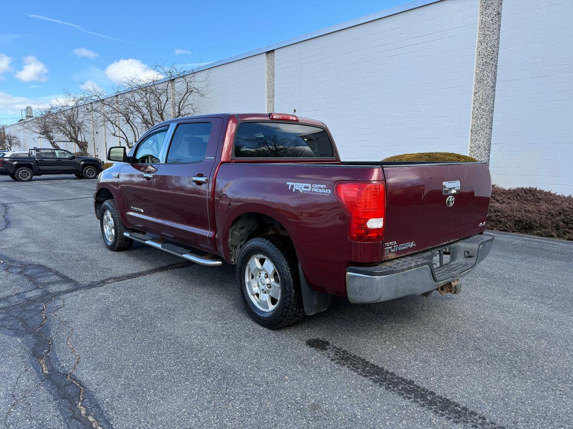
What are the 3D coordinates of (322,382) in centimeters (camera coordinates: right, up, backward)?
(25, -118, -280)

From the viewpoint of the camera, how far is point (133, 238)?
5691 mm

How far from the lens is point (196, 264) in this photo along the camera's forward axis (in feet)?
18.6

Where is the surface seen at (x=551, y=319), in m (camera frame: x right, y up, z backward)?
(2.57, -1.02, -3.87)

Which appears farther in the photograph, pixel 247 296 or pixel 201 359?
pixel 247 296

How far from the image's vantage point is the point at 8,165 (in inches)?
788

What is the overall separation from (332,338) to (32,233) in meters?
7.03

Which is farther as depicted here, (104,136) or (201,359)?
(104,136)

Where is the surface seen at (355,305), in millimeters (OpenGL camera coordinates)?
(716, -954, -4160)

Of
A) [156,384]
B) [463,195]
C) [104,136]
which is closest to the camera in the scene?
[156,384]

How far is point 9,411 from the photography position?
249 cm

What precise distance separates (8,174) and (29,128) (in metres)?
29.9

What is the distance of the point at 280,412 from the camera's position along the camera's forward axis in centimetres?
248

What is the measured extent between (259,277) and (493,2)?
36.1 feet

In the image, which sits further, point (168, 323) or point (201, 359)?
point (168, 323)

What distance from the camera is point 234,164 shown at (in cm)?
392

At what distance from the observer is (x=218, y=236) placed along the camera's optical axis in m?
4.14

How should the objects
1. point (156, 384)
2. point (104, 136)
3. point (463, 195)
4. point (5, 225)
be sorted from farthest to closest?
point (104, 136), point (5, 225), point (463, 195), point (156, 384)

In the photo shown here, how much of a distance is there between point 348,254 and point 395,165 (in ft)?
2.51

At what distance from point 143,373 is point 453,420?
2.10 m

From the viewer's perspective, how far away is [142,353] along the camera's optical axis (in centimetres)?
319

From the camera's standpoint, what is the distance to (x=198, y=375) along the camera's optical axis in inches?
114

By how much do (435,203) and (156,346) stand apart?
257cm
